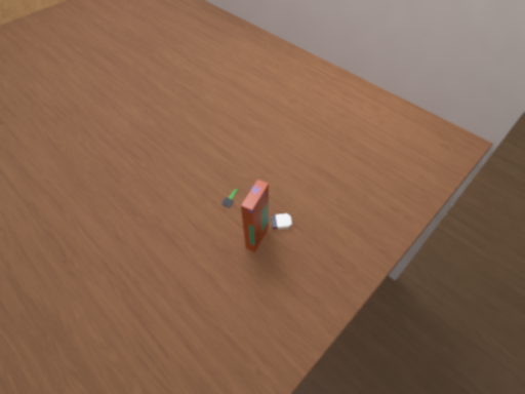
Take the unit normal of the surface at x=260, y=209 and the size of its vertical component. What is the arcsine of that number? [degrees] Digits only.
0

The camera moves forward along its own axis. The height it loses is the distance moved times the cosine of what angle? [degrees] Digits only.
36

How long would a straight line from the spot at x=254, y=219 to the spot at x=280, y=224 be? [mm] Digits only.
119

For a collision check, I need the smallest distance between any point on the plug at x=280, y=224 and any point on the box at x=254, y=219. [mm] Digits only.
7

